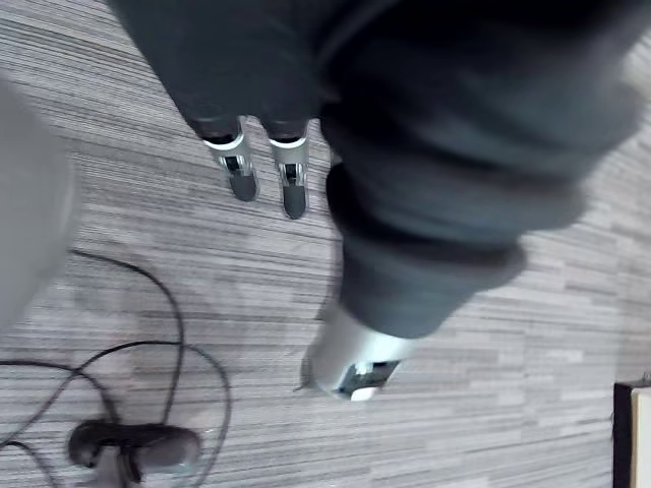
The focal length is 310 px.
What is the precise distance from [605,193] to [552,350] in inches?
25.08

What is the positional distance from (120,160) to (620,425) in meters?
1.562

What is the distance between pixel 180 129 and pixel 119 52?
0.149m

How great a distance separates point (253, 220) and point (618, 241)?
1345 millimetres

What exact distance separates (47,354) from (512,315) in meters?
1.031

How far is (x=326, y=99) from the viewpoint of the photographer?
0.073 meters

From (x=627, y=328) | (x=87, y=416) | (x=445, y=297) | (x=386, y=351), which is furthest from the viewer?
(x=627, y=328)

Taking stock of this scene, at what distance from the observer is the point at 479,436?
82.1 cm

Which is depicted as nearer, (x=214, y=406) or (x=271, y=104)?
(x=271, y=104)

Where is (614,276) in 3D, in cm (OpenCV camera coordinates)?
(103.0, 7.0, 113.0)

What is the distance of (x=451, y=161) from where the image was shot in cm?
6.4

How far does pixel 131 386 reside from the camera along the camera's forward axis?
1.643 feet

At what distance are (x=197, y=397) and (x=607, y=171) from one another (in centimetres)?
150.6

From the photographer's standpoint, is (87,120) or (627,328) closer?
(87,120)

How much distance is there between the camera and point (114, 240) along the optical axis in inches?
19.84

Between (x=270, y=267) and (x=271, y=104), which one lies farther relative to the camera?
(x=270, y=267)

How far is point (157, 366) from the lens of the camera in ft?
1.699

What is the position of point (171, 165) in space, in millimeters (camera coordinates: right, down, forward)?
(-283, -160, 544)

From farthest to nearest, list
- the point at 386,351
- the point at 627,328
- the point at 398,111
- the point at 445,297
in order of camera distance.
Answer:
the point at 627,328 → the point at 386,351 → the point at 445,297 → the point at 398,111

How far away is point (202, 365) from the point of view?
54.8 centimetres

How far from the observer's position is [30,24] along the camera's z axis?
0.467 metres

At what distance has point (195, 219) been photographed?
55.6 centimetres

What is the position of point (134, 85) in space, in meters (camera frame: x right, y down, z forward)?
(-0.335, -0.289, 0.525)
